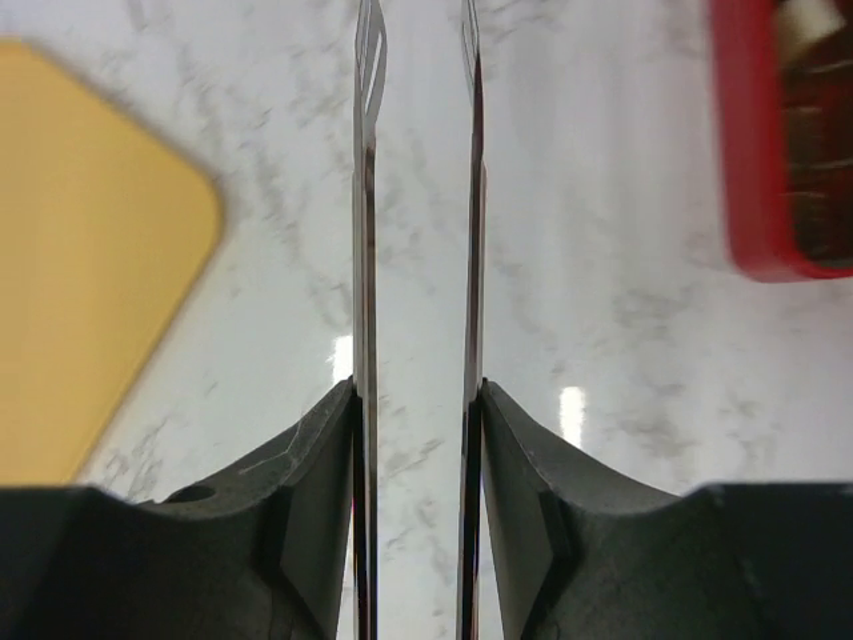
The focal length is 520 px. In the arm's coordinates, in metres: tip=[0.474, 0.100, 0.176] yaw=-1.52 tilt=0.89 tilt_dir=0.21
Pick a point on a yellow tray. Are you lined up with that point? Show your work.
Yellow tray: at (111, 223)
Where the gripper would land if it went straight down: (470, 358)
Offset right in the image: about -0.239 m
Offset up in the image: about 0.089 m
Image right, in the arm's axes = (cos(yaw), sin(yaw)) = (cos(-1.52), sin(-1.52)) = (0.051, -0.999)
Image up, in the arm's axes = (-sin(yaw), cos(yaw)) = (0.999, 0.051)
Move = offset right * image right + offset up * image up = -0.239 * (0.051, -0.999) + 0.089 * (0.999, 0.051) = (0.077, 0.243) m
New position = tip + move = (0.474, 0.100) + (0.077, 0.243) = (0.551, 0.343) m
Length of the move = sqrt(0.077^2 + 0.243^2) = 0.255 m
Lined up (within 0.02 m)? 0.255 >= 0.02, so no
